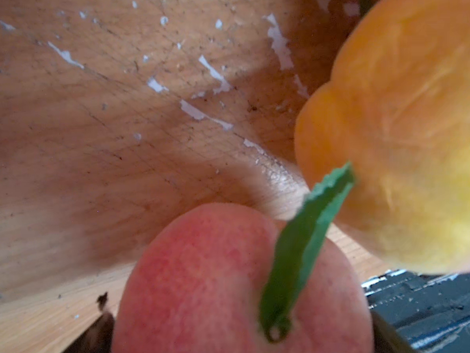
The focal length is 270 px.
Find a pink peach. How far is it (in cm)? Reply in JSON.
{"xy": [213, 316], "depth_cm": 6.4}
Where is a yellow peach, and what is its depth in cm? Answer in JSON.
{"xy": [458, 111], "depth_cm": 5.2}
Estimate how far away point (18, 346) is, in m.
0.12
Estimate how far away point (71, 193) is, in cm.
10.7
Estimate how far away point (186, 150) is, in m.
0.11
